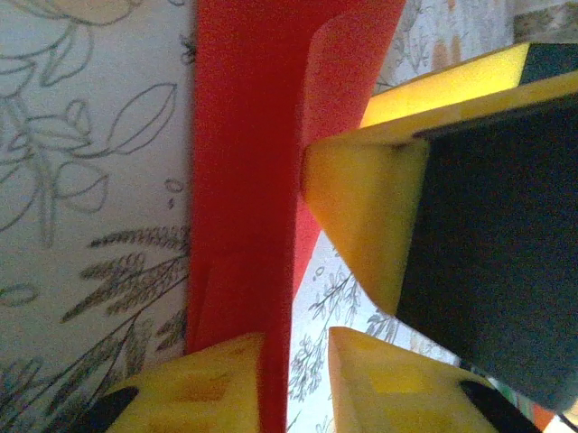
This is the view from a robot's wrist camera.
The lateral offset of the paper at column 95, row 101 from the gripper fingertips is 3.8cm left.
Seen from the hand camera, aiming at the paper at column 95, row 101 calls for a shift up.
